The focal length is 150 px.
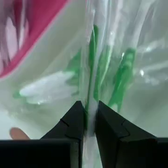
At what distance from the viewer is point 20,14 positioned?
18.3 centimetres

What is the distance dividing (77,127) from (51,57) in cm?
10.0

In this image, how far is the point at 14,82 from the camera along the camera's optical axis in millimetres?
148

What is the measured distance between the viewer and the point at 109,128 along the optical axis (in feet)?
0.230

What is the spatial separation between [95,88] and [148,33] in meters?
0.065

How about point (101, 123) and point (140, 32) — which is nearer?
point (101, 123)

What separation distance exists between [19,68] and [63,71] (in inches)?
1.72

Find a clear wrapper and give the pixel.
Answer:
(91, 84)

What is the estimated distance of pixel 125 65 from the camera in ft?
0.440

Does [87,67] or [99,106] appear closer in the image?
[99,106]

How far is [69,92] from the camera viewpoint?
14.9 centimetres

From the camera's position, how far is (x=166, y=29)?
128 millimetres

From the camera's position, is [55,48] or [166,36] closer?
[166,36]

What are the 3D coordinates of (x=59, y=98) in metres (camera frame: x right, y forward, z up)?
(-0.025, 0.153, -0.014)

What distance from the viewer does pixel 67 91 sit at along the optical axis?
5.85 inches

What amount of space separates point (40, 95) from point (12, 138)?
0.047 m

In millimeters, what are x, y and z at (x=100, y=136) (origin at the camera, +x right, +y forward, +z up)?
(9, 86, -29)

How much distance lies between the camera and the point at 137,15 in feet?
0.425
